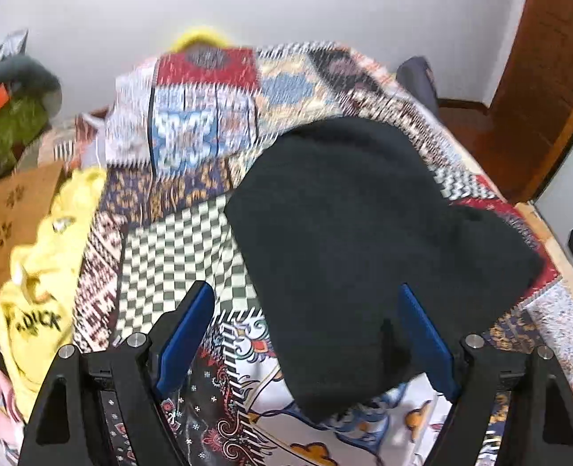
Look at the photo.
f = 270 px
Q: I want to know how far point <155, 13> is from the camera. I need it in centimetres. Just the number.
A: 86.7
Q: Is a patchwork bedspread in the frame?
A: Yep
Q: Point <434, 346> and point <231, 141>: which of them is farther from the lens?
A: point <231, 141>
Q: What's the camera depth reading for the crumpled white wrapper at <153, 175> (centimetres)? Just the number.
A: No crumpled white wrapper in view
